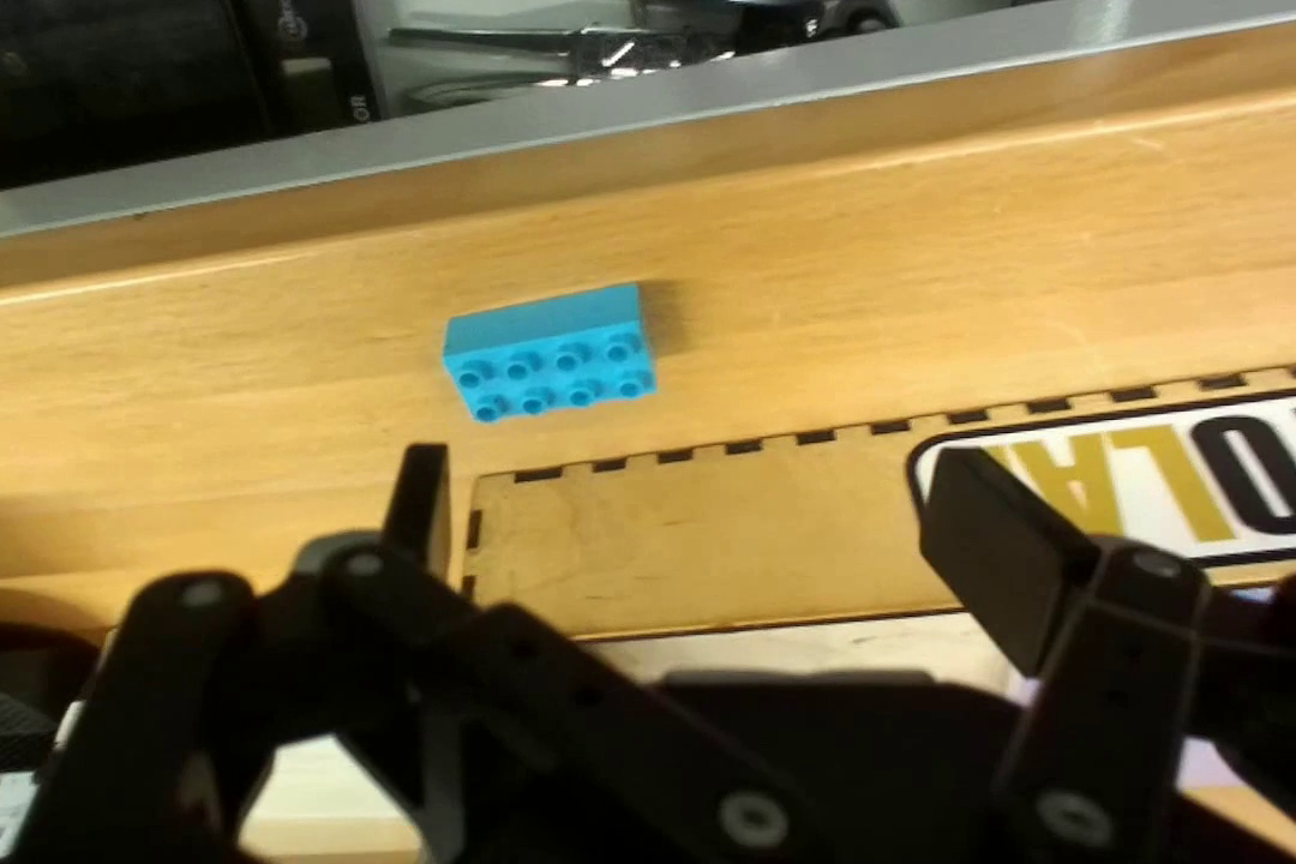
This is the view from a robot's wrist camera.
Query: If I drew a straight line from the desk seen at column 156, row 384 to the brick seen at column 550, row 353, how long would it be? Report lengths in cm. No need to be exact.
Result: 16 centimetres
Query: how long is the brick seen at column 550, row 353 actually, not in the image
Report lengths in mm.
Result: 66 millimetres
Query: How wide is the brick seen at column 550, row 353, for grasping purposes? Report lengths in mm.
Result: 38 millimetres
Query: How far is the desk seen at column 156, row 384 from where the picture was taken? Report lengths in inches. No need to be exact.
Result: 13 inches
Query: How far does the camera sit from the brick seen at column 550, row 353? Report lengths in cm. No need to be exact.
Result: 29 centimetres
